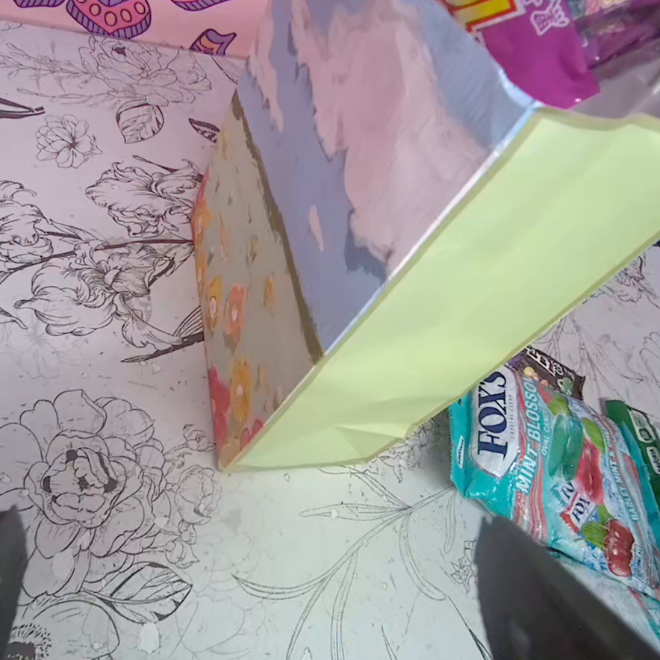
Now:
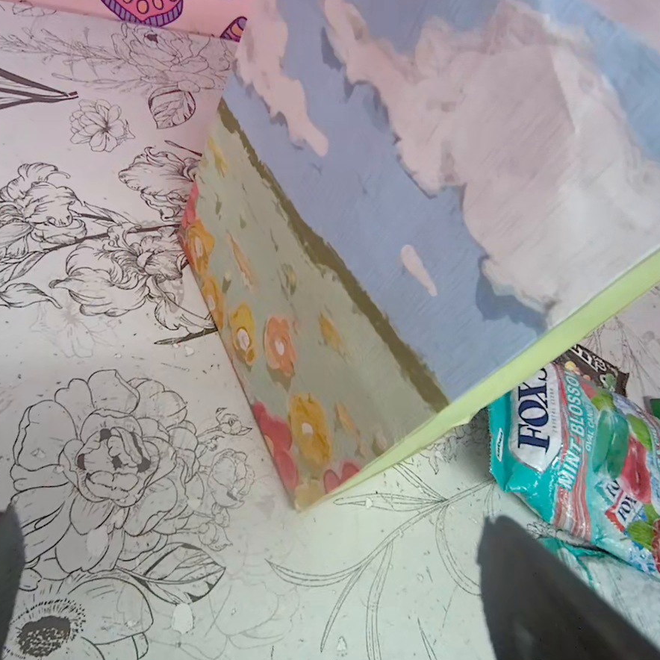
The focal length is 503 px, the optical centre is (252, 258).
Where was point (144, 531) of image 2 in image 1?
[110, 552]
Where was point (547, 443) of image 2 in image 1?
[505, 449]
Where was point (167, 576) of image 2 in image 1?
[133, 596]
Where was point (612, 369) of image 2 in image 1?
[569, 373]
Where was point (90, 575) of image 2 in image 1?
[56, 598]
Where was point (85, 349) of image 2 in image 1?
[51, 369]
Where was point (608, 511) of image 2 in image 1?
[563, 512]
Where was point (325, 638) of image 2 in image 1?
[290, 650]
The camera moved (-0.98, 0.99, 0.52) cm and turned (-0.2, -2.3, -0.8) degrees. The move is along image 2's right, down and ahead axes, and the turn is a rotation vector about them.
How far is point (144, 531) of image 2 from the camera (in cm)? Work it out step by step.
Same point in image 1: (110, 552)
Lens distortion: small, but non-square pixels can throw off triangulation
Depth by eye ≈ 27.5 cm
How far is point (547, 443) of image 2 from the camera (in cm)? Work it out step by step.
Same point in image 1: (505, 449)
Lens distortion: small, but non-square pixels can throw off triangulation
Depth by eye ≈ 34.2 cm
